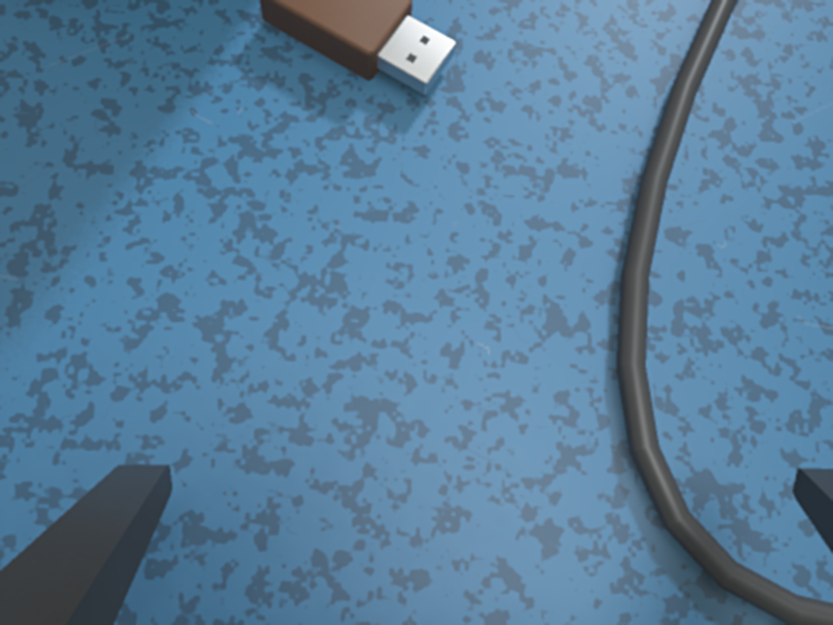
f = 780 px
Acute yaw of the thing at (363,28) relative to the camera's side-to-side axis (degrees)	31
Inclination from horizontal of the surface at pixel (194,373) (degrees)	0
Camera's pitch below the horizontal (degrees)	72
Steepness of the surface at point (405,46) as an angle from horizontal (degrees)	0
